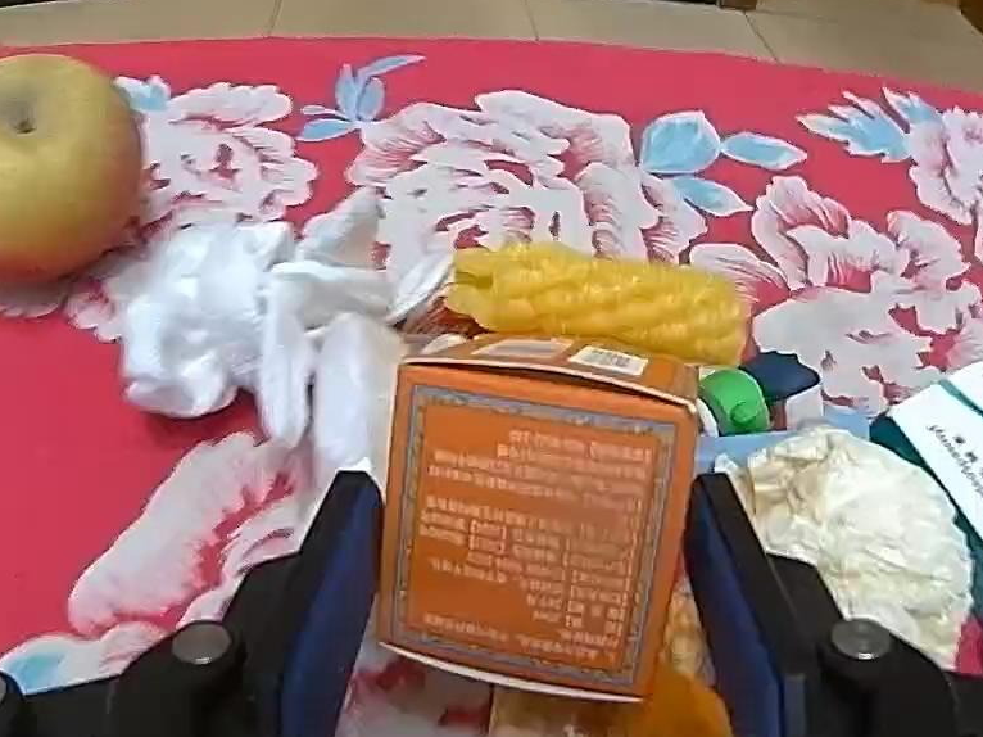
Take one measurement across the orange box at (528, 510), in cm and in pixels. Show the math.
Physical span ≈ 4.3 cm
Endpoints: (387, 489), (682, 533)
Apparent span = sqrt((682 - 387)^2 + (533 - 489)^2) = 298 px
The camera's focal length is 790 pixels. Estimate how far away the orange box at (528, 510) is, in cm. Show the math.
Depth = focal length * physical span / apparent span = 790 * 4.3 / 298 = 11.4 cm
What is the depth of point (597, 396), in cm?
10.7
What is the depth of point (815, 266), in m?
0.264
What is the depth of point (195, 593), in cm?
15.8
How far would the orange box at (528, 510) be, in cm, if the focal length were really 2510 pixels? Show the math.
Depth = focal length * physical span / apparent span = 2510 * 4.3 / 298 = 36.2 cm
